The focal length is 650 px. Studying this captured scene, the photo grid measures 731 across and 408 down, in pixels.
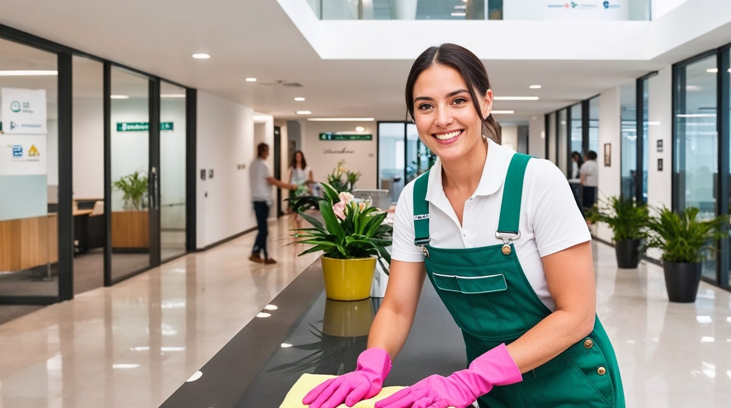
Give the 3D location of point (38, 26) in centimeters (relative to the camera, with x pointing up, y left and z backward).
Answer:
(155, 283, -571)

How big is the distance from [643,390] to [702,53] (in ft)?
16.4

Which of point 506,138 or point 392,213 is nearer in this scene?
point 392,213

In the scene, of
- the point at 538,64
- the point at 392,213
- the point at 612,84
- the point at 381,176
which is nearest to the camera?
the point at 392,213

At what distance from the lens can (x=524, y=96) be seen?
1227cm

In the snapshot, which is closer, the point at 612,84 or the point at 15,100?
the point at 15,100

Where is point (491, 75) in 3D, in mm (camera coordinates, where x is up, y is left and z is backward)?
(1837, -1794, -9064)

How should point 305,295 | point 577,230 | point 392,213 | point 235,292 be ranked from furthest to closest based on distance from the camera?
point 235,292
point 392,213
point 305,295
point 577,230

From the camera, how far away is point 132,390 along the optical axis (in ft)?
13.4

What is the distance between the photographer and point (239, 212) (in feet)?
42.8

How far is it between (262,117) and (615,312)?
12.5 m

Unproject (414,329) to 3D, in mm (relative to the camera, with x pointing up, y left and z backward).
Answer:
(-370, -148, -1928)

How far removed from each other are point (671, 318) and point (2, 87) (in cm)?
627

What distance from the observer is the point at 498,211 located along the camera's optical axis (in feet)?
4.40

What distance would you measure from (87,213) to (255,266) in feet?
7.48

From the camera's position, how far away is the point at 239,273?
8330 mm

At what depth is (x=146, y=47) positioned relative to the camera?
6.83 meters

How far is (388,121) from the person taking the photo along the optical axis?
2020cm

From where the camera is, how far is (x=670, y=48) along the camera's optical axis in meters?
7.21

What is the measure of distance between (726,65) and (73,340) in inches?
272

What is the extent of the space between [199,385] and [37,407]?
2.95 meters

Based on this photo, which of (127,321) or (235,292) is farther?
(235,292)

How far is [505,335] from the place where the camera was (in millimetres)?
1397
